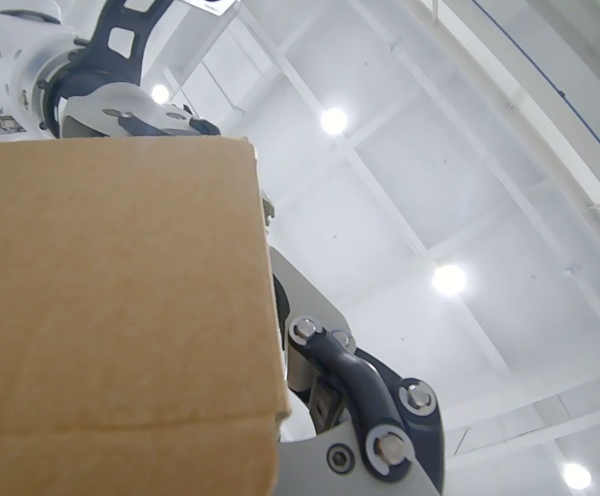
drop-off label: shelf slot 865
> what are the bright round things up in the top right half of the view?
Ceiling lights
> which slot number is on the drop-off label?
The drop-off label says slot 865.
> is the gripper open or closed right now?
Open, with a box in it
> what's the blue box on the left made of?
It's brown, not blue; looks like cardboard
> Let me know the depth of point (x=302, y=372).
Roughly 0.09 metres.
